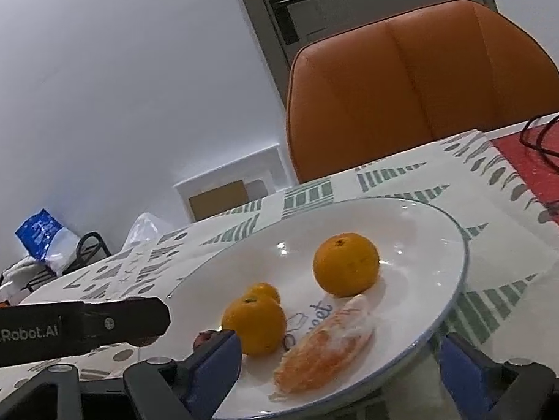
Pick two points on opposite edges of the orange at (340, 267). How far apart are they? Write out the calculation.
True size ≈ 4.3 cm
Edges: (315, 277), (378, 252)
Apparent size = √((378 - 315)² + (277 - 252)²) = 68 px
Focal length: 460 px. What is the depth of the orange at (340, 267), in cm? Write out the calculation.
Depth = focal length × true size / apparent size = 460 × 4.3 / 68 = 29.1 cm
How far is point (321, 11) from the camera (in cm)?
154.8
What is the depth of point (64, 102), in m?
1.645
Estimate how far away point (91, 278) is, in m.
0.537
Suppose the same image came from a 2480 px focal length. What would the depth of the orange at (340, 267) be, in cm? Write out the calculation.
Depth = focal length × true size / apparent size = 2480 × 4.3 / 68 = 156.8 cm
